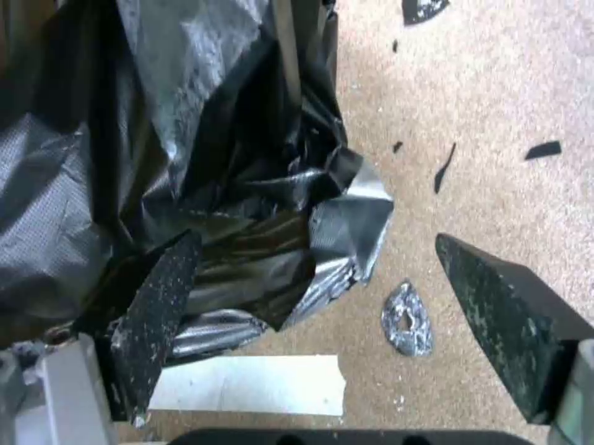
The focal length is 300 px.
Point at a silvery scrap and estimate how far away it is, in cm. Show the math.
Location: (407, 320)
Endpoints: (383, 331), (426, 313)
Size in the image = sqrt((426 - 383)**2 + (331 - 313)**2) = 47 px
Actual size ~ 5.5 cm
Depth = focal length * actual size / size in the image = 300 * 5.5 / 47 = 35.1 cm
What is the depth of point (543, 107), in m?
0.371
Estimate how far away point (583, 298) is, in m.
0.326
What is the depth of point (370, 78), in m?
0.442
